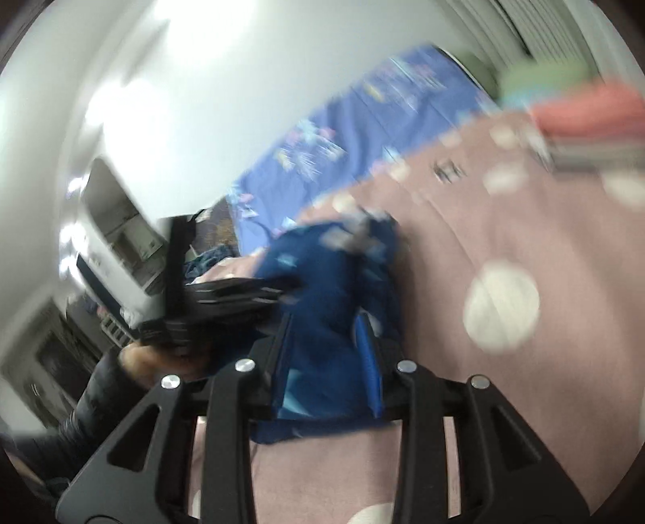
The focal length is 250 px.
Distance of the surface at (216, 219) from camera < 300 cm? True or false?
true
